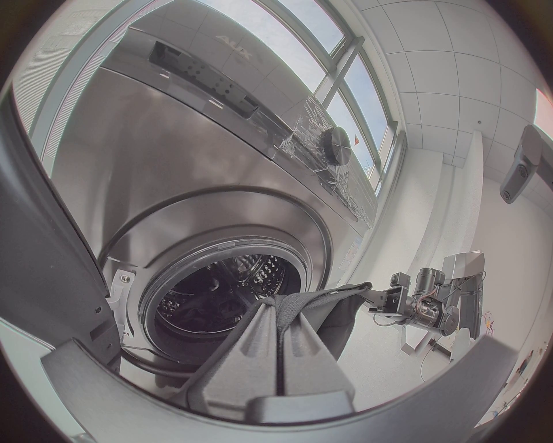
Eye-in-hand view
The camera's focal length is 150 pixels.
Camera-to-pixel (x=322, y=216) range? about 251 millimetres
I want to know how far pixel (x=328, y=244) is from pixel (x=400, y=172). about 2679 millimetres
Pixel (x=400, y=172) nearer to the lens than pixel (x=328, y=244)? no
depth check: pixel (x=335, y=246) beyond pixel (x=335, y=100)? no
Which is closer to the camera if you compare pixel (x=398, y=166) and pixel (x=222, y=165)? pixel (x=222, y=165)
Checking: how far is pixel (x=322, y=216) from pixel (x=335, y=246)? about 105 millimetres
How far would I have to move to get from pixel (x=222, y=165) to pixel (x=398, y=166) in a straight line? about 2759 millimetres
